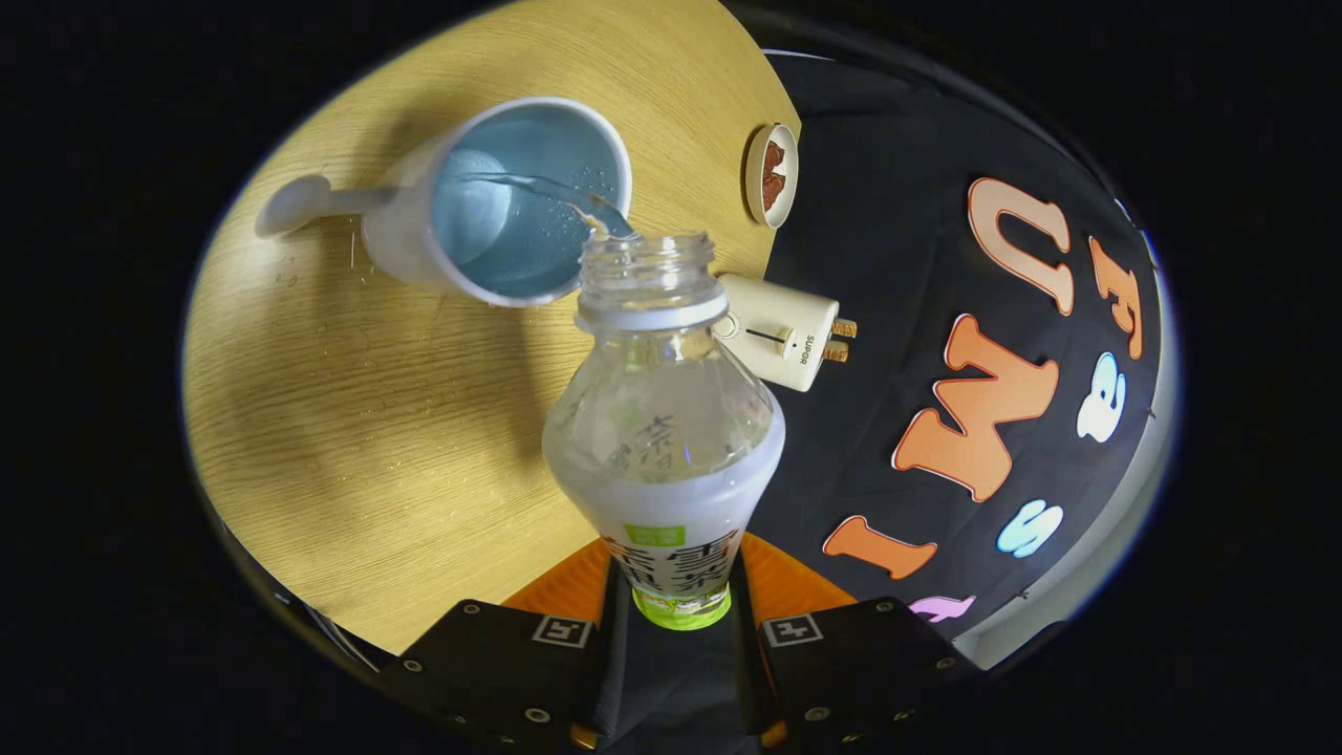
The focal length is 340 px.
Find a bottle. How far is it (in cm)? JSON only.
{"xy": [664, 423], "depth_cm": 6.6}
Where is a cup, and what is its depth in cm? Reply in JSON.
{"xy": [477, 239], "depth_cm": 14.7}
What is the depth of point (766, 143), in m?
0.327
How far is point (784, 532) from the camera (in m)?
0.695
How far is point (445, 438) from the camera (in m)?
0.191
